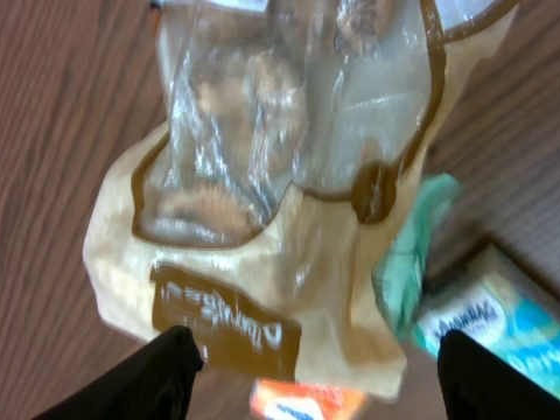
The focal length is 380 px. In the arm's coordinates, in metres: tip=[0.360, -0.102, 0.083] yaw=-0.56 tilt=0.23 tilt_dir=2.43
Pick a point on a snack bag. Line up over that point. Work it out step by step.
Snack bag: pixel (254, 203)
Spot straight below the gripper: (350, 252)
Offset right in the image ≈ -0.038 m
Offset up in the image ≈ 0.015 m
Image right, in the arm's axes = (cos(yaw), sin(yaw)) = (cos(-0.56), sin(-0.56)) = (0.847, -0.531)
Image up, in the arm's axes = (-sin(yaw), cos(yaw)) = (0.531, 0.847)
Move = offset right × image right + offset up × image up = -0.038 × (0.847, -0.531) + 0.015 × (0.531, 0.847) = (-0.024, 0.033) m
Goal = tip + move = (0.360, -0.102) + (-0.024, 0.033) = (0.336, -0.069) m
Length of the move = √((-0.024)² + 0.033²) = 0.041 m
Lined up already (within 0.02 m)? 0.041 ≥ 0.02, so no
